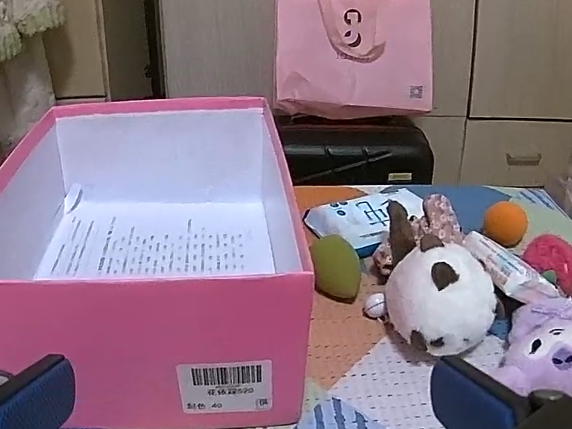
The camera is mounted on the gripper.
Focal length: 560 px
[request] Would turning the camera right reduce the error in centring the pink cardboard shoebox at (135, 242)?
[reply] no
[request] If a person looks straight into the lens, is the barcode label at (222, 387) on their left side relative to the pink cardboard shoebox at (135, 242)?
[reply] yes
